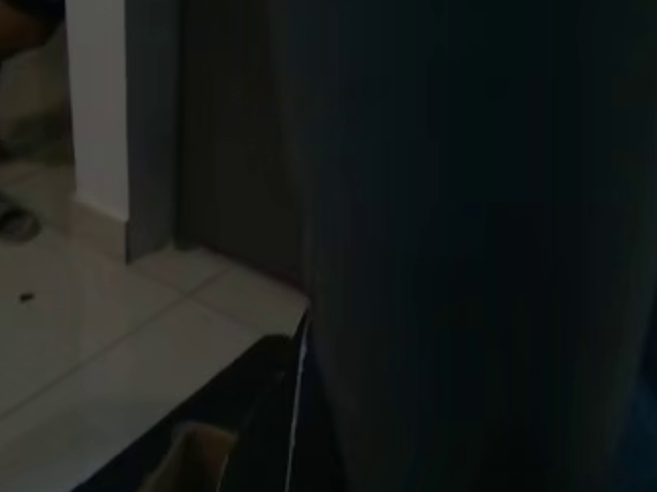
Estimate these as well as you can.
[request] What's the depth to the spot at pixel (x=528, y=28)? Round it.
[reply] about 5 cm
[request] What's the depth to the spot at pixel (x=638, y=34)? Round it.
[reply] about 6 cm
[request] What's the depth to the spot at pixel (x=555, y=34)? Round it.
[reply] about 5 cm
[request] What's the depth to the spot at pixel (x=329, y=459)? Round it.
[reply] about 7 cm
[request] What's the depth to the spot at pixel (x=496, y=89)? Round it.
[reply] about 5 cm
